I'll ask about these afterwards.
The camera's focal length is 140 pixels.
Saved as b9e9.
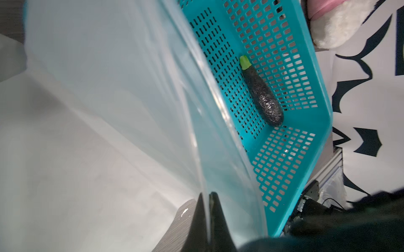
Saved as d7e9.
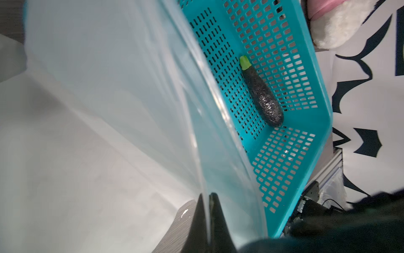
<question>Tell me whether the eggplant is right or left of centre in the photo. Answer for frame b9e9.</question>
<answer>right</answer>
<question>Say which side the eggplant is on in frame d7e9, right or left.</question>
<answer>right</answer>
